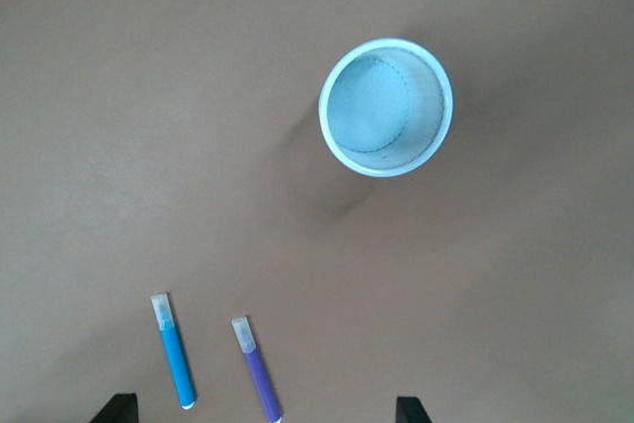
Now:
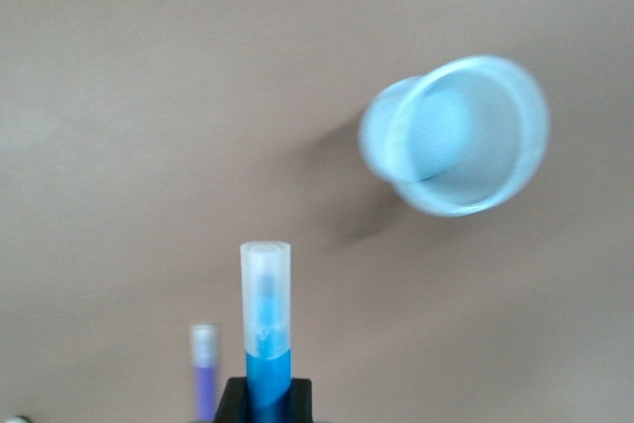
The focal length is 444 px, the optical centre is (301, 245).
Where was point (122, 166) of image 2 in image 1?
[136, 207]
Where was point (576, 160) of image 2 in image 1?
[530, 84]
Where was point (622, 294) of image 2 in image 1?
[619, 195]
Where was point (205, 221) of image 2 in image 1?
[213, 233]
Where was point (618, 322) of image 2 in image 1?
[625, 223]
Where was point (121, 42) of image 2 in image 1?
[105, 110]
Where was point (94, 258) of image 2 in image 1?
[137, 286]
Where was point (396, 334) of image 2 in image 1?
[407, 286]
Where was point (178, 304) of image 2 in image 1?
[213, 306]
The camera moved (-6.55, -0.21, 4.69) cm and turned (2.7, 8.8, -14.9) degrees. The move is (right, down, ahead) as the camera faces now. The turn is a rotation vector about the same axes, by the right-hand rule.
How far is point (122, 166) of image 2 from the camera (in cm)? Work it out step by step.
Match in image 1: (136, 207)
Lens distortion: small
With the camera's turn undone = (136, 207) rotated by (-2.7, -8.8, 14.9) degrees = (69, 173)
Disparity in x = 69 - 122 = -53 px
Pixels from centre = 69 - 301 = -232 px
Depth = (focal length * move right - pixels from centre * move ahead) / disparity = (444 * (-6.55) - (-232) * 4.69) / (-53) = (-2908.2 - (-1088.08)) / (-53) = -1820.12 / (-53) = 34.3 cm
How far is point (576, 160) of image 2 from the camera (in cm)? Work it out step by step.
Match in image 1: (530, 84)
Lens distortion: small
With the camera's turn undone = (530, 84) rotated by (-2.7, -8.8, 14.9) degrees = (475, 168)
Disparity in x = 475 - 576 = -101 px
Pixels from centre = 475 - 301 = 174 px
Depth = (focal length * move right - pixels from centre * move ahead) / disparity = (444 * (-6.55) - 174 * 4.69) / (-101) = (-2908.2 - 816.06) / (-101) = -3724.26 / (-101) = 36.9 cm
